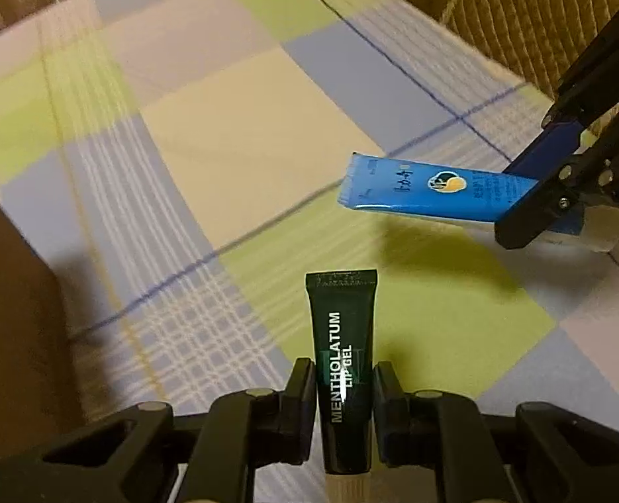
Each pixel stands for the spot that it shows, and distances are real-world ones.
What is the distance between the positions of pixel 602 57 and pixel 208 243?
0.265m

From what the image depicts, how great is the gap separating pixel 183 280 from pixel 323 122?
0.547 ft

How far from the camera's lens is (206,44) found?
1.456 ft

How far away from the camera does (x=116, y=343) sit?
0.291 meters

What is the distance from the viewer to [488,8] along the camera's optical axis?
0.820 meters

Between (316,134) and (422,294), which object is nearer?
(422,294)

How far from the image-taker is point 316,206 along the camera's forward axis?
1.114 ft

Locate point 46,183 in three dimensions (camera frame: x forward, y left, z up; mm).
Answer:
(362, 215, 55)

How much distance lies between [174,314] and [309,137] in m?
0.168

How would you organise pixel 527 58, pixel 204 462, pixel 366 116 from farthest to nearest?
pixel 527 58
pixel 366 116
pixel 204 462

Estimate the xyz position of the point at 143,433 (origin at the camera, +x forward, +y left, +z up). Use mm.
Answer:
(81, 30, -32)

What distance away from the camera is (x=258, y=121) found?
385mm

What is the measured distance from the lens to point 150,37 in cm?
45.7

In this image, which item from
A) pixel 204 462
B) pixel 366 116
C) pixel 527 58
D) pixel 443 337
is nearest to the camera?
pixel 204 462

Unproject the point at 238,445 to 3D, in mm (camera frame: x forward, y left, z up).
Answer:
(82, 13, -34)

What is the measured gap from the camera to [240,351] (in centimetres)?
28.7

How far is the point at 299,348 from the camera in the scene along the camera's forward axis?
0.942ft

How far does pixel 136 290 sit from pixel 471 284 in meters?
0.216

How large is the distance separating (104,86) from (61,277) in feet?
0.662

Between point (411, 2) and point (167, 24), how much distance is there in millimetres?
656

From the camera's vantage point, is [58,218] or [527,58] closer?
[58,218]

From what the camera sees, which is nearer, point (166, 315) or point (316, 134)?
point (166, 315)

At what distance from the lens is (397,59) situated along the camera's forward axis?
0.422 meters
